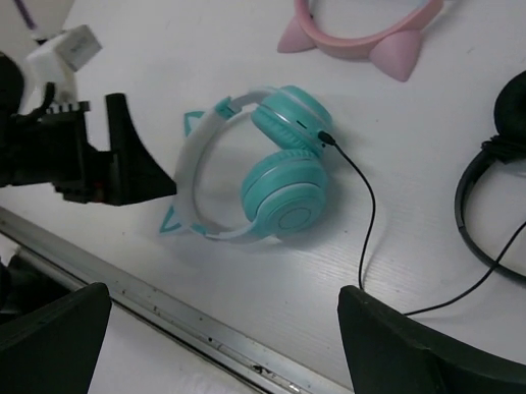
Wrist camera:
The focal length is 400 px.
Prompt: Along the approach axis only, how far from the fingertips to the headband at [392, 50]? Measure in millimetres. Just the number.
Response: 325

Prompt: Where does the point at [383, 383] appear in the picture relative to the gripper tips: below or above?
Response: below

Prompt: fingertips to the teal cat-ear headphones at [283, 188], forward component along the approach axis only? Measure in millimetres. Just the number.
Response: 186

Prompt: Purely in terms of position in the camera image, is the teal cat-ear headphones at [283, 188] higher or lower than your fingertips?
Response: higher

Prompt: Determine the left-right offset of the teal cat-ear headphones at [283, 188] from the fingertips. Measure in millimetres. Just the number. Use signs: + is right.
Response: +46

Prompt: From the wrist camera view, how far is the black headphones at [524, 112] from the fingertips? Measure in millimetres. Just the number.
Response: 304

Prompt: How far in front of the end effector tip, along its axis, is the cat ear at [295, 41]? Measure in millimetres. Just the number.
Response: 407

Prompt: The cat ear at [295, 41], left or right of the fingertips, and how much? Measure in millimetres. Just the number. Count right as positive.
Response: +72

